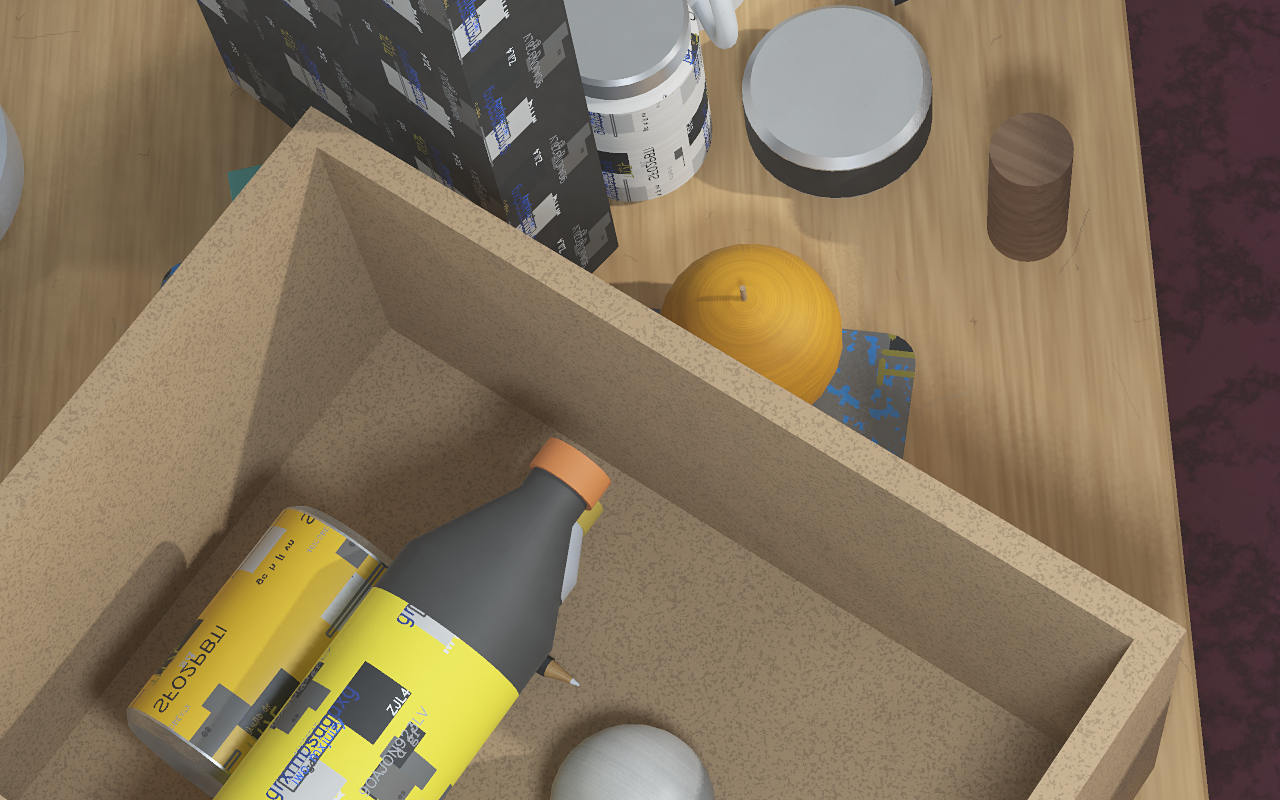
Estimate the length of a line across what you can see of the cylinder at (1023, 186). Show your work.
Real size ~ 3.4 cm
Edges: (988, 183), (1069, 190)
Size in the image = sqrt((1069 - 988)**2 + (190 - 183)**2) = 81 px
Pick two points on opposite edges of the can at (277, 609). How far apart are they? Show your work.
Real size ~ 11.7 cm
Edges: (164, 760), (343, 524)
Size in the image = sqrt((343 - 164)**2 + (760 - 524)**2) = 296 px
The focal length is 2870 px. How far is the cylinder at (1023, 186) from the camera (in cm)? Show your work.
Distance from the camera = focal length * real size / size in the image = 2870 * 3.4 / 81 = 120.5 cm
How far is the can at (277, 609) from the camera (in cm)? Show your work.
Distance from the camera = focal length * real size / size in the image = 2870 * 11.7 / 296 = 113.4 cm
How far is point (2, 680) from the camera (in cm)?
114.2
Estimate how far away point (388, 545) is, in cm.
124.3
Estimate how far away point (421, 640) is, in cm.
106.8
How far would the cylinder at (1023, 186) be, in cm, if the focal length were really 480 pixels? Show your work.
Distance from the camera = focal length * real size / size in the image = 480 * 3.4 / 81 = 20.1 cm
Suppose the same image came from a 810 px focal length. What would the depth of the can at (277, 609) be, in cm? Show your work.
Distance from the camera = focal length * real size / size in the image = 810 * 11.7 / 296 = 32.0 cm
